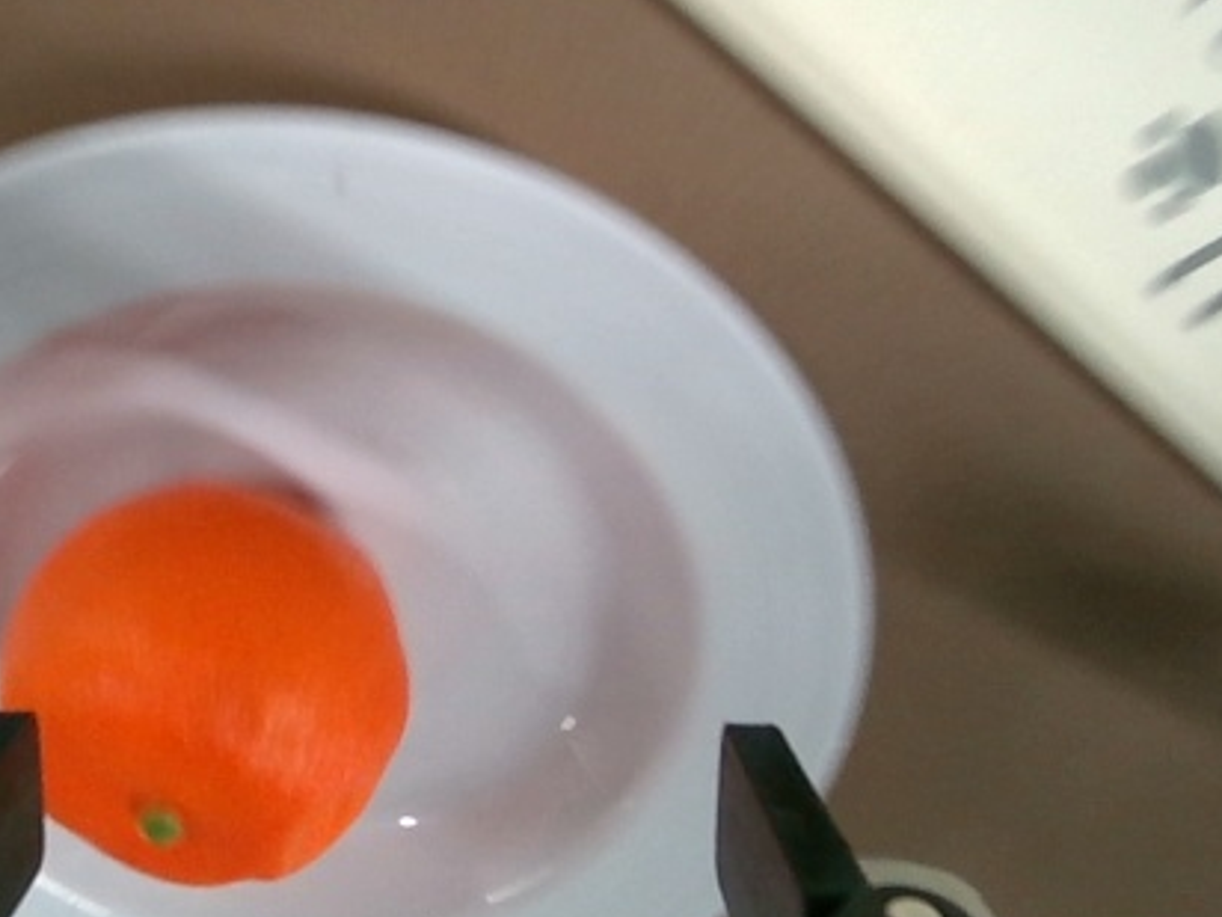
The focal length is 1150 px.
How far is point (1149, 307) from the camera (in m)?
0.219
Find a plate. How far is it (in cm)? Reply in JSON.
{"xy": [742, 488], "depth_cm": 21.0}
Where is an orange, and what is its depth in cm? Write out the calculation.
Location: (203, 678)
Opposite edges: (25, 591), (383, 770)
Size in pixels = √((383 − 25)² + (770 − 591)²) = 400 px
Real size ≈ 7.0 cm
Distance from the camera = focal length × real size / size in pixels = 1150 × 7.0 / 400 = 20.1 cm
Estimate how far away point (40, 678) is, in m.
0.188
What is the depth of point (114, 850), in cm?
19.2
